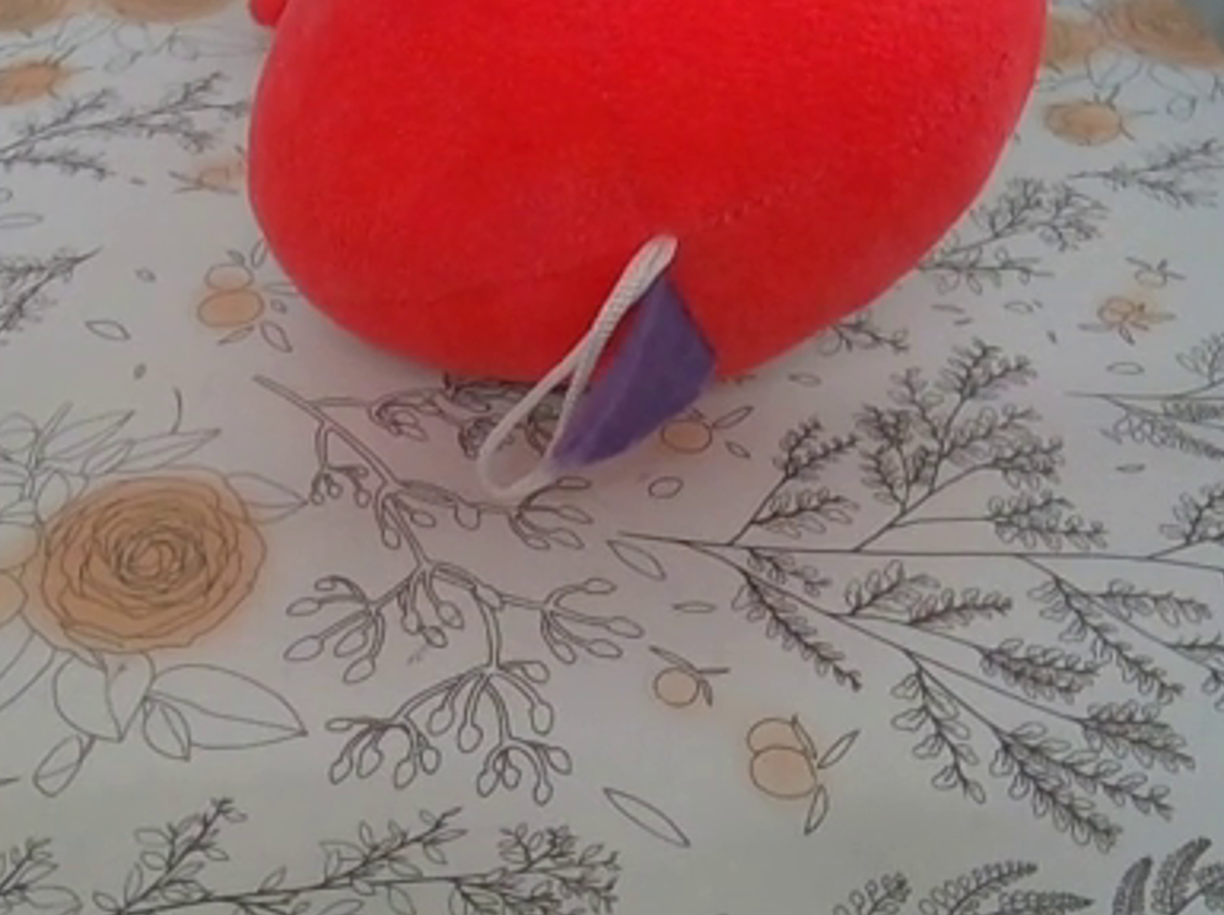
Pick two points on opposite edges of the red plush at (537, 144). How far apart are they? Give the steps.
Physical size ~ 11.8 cm
Opposite edges: (249, 144), (1006, 144)
Apparent size = 1006 - 249 = 757 px
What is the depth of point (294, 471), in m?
0.222
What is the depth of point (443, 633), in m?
0.199
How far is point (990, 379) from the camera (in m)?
0.235
